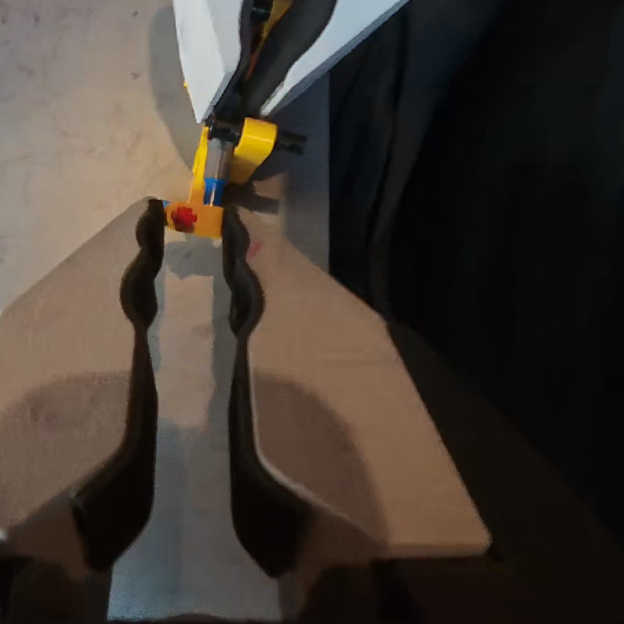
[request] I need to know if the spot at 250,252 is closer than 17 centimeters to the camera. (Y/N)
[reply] Y
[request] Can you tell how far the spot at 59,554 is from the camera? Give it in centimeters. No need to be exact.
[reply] 6 centimeters
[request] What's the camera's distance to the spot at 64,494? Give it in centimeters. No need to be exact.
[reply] 7 centimeters
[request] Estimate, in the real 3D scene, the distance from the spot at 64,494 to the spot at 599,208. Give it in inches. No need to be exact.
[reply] 8 inches
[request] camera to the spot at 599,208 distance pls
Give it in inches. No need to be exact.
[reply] 8 inches
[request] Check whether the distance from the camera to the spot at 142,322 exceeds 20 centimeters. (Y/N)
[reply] N
